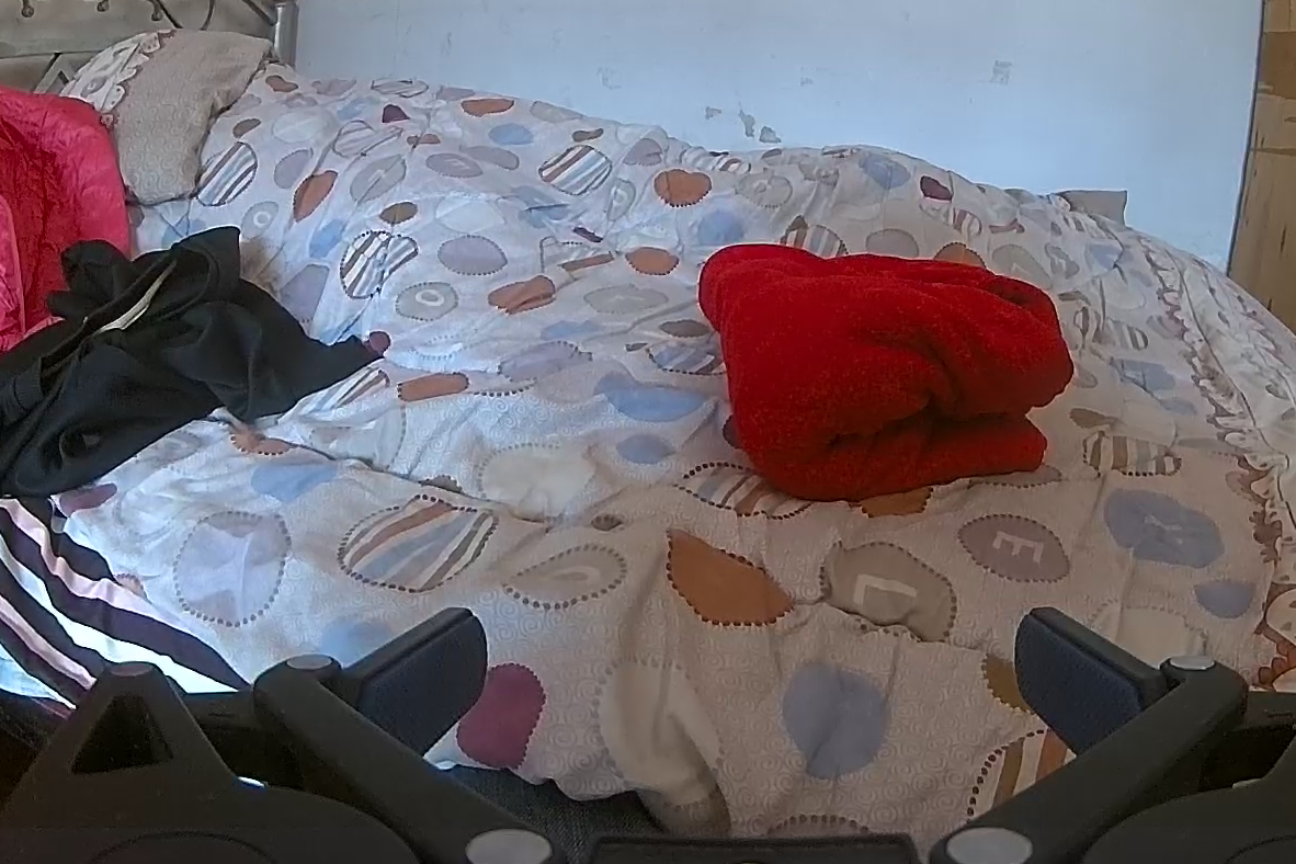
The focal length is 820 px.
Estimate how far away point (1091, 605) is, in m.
0.339
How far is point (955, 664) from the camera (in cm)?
31.8
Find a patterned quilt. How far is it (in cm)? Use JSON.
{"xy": [545, 430], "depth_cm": 44.7}
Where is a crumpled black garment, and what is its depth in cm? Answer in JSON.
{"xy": [128, 353], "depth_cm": 40.8}
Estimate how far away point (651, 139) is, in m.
0.874
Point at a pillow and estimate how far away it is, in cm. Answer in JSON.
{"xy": [183, 112], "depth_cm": 72.2}
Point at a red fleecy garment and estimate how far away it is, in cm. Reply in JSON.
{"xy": [885, 370], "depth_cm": 39.6}
